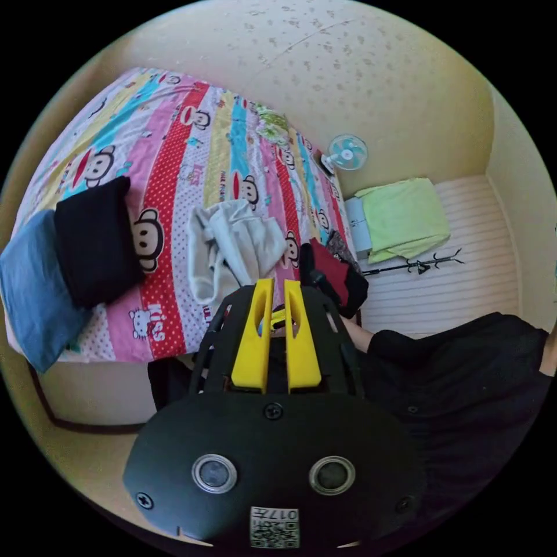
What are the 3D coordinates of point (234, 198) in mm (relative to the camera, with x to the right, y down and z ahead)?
(-197, -352, 608)

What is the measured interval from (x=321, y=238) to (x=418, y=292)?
73.58 inches

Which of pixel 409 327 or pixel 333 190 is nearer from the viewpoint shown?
pixel 333 190

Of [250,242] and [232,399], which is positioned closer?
[232,399]

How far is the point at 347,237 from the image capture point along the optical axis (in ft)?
4.226

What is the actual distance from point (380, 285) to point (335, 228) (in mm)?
1534

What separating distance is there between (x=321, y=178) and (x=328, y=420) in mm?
1508

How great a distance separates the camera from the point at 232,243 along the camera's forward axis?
1.832ft

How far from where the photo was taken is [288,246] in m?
0.793

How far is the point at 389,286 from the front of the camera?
2.091 meters

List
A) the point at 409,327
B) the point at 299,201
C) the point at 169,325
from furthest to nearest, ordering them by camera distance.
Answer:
the point at 409,327 > the point at 299,201 > the point at 169,325

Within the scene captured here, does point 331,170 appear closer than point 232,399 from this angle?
No

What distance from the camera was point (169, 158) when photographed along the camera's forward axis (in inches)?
16.27

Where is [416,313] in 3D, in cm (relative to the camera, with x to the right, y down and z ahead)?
(193.4, 43.9, 184.4)

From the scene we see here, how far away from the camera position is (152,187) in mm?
379

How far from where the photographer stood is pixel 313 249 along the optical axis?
82.5 cm

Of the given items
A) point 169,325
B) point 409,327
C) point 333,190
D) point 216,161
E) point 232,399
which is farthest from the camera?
point 409,327

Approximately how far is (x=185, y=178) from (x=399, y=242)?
216.2cm

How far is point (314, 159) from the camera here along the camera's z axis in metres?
1.194

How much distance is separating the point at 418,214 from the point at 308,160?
4.866 ft

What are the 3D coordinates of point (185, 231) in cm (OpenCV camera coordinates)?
(-30.9, -16.6, 45.5)

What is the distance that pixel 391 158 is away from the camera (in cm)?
123.4

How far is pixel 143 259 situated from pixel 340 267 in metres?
0.917
